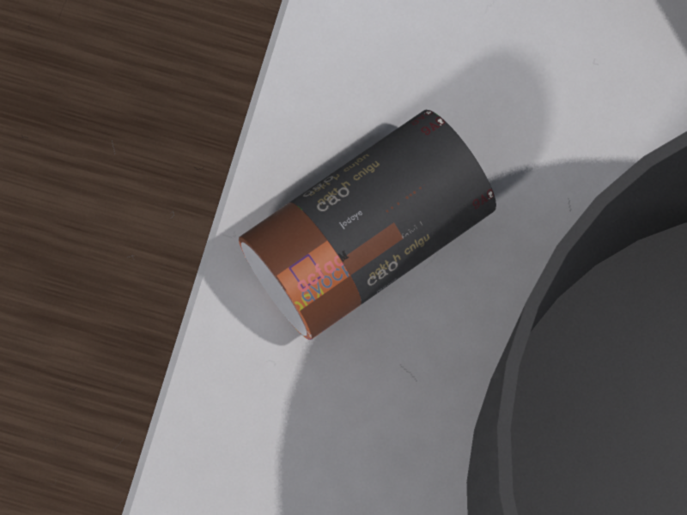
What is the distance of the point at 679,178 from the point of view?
1.707ft

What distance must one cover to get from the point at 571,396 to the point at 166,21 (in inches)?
37.16

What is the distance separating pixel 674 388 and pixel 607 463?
2.8cm

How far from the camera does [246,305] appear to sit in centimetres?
57.0

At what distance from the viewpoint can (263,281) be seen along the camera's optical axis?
56.3 cm

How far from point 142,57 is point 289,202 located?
0.92 metres

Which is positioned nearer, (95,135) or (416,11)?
(416,11)

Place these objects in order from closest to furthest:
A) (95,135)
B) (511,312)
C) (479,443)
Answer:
1. (479,443)
2. (511,312)
3. (95,135)

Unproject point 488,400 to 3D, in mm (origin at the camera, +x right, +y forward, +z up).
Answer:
(36, 520, -35)

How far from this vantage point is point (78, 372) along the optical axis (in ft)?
4.62

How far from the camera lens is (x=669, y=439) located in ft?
1.84

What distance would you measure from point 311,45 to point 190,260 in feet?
2.78

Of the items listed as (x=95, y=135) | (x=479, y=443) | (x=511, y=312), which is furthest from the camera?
(x=95, y=135)

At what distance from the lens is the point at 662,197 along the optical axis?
53.3 centimetres

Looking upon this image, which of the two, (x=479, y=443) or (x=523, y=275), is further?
(x=523, y=275)

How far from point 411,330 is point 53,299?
875 millimetres

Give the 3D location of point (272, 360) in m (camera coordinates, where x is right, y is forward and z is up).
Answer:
(-0.019, 0.567, -0.028)

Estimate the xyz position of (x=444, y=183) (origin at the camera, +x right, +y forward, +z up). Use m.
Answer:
(0.026, 0.547, 0.019)

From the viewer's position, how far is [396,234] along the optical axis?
1.787ft

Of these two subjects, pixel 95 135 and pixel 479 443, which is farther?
pixel 95 135

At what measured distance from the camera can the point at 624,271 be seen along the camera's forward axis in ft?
1.88

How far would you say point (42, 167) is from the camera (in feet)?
4.72

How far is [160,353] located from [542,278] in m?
0.95
